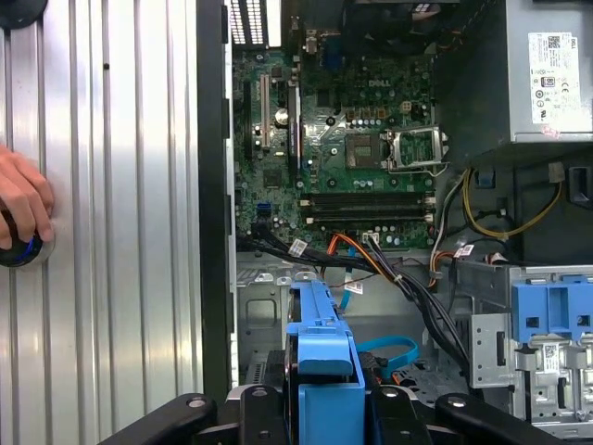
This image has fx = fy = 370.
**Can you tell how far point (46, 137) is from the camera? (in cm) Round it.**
45

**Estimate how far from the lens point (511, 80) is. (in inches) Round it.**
12

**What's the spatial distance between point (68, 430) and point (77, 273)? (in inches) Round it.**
8

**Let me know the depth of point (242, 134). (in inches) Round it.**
17

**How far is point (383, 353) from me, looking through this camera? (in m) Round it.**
0.46

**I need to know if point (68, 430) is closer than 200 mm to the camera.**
no

